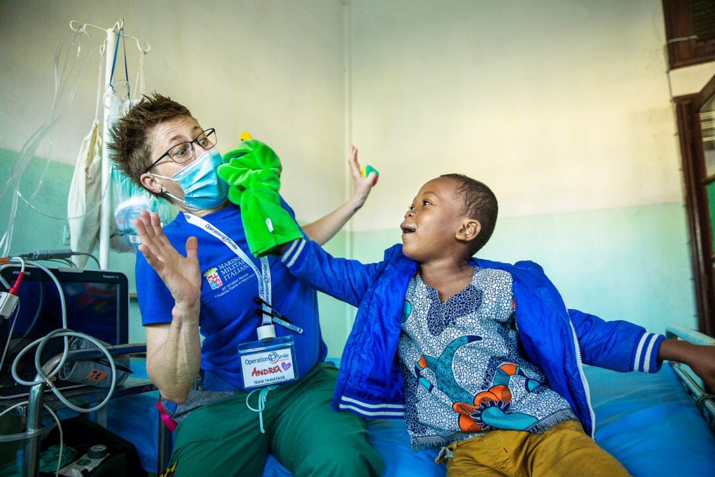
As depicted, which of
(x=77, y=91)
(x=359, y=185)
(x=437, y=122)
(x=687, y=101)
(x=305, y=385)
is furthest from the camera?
(x=437, y=122)

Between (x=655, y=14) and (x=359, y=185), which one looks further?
(x=655, y=14)

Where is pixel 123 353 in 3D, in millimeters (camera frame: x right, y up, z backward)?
(-686, -337, -1306)

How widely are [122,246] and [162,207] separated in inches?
10.9

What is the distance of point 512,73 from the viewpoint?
151 inches

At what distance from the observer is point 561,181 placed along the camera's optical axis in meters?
3.54

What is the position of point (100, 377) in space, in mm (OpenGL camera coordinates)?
(-767, -416, -1328)

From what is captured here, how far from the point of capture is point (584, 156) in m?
3.48

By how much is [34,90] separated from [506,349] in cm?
241

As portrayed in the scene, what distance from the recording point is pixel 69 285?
147 centimetres

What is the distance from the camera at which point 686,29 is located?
3.32 metres

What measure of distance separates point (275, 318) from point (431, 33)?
149 inches

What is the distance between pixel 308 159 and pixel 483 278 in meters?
2.93

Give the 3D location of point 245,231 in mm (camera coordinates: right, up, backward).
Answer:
(-318, 20, -1261)

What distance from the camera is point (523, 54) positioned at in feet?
12.4

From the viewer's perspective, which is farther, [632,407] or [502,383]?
[632,407]

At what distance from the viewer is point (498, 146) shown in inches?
150

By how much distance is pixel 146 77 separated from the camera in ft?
8.66

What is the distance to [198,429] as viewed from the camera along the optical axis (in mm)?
1144

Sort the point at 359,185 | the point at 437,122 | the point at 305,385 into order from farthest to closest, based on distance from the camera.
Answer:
the point at 437,122 > the point at 359,185 > the point at 305,385

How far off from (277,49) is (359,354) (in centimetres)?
321

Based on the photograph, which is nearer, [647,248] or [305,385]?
[305,385]

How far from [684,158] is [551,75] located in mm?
1172
